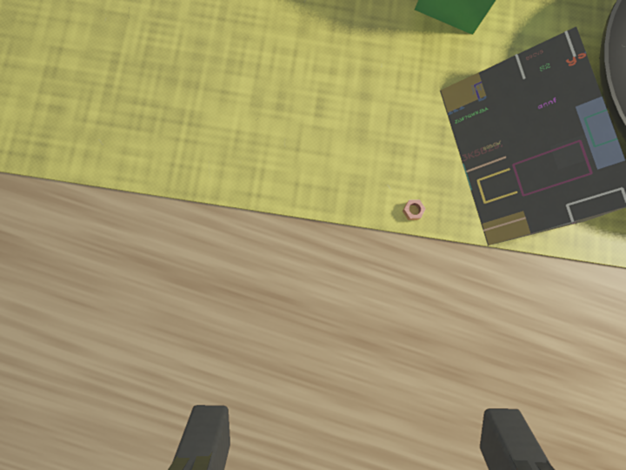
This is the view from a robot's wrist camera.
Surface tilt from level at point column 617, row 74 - 32 deg
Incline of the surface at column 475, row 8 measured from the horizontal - 90 deg
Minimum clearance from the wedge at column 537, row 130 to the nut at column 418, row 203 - 1.1 in
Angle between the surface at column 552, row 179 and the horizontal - 38 deg
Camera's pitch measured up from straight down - 11 deg
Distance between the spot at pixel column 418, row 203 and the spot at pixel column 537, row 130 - 2.7 in
